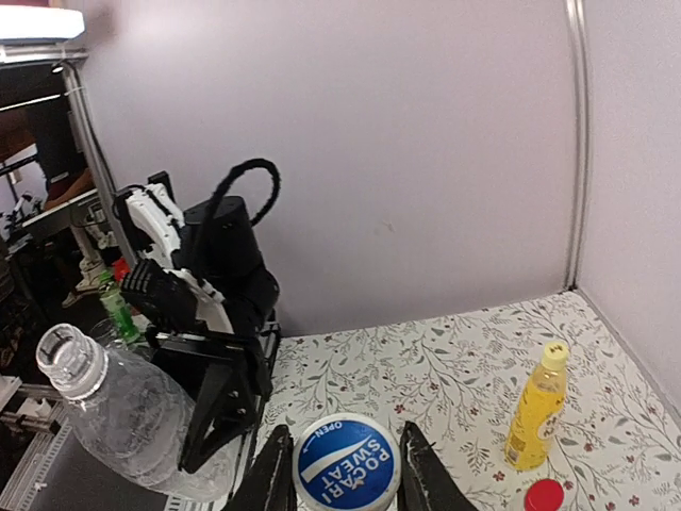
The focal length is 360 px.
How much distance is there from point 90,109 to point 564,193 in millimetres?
1053

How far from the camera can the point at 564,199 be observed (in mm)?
698

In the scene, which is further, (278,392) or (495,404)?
(278,392)

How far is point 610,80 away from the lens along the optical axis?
0.493 m

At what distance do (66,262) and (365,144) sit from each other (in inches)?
136.89

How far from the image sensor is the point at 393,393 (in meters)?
0.607

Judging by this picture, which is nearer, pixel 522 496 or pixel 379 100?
pixel 522 496

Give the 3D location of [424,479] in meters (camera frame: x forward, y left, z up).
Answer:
(0.065, -0.017, -0.048)

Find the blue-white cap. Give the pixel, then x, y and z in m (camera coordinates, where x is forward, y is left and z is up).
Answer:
[347, 464], at (0.080, -0.001, -0.052)

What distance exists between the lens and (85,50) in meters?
0.547

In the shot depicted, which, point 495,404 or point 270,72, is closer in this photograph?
point 495,404

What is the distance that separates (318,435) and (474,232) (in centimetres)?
72.1

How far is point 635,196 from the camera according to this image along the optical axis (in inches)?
19.71

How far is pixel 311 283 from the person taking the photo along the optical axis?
0.801m

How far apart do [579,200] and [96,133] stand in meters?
1.073

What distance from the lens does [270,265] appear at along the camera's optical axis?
0.781 m

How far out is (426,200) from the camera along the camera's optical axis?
0.710 m

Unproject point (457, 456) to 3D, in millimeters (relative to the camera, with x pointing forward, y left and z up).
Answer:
(466, -172, -303)
